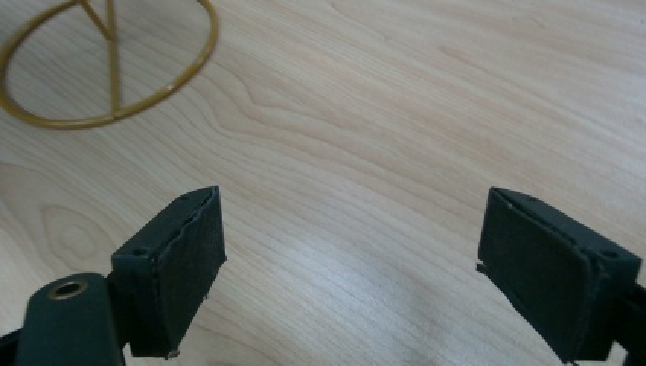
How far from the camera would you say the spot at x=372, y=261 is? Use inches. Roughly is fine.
approx. 6 inches
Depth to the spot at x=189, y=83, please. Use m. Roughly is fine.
approx. 0.22 metres
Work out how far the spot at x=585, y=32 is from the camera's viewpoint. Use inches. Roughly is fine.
approx. 9 inches
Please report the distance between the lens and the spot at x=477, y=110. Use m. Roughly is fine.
approx. 0.19 metres
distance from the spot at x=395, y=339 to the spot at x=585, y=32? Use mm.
approx. 235 millimetres
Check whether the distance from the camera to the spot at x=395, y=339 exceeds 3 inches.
yes
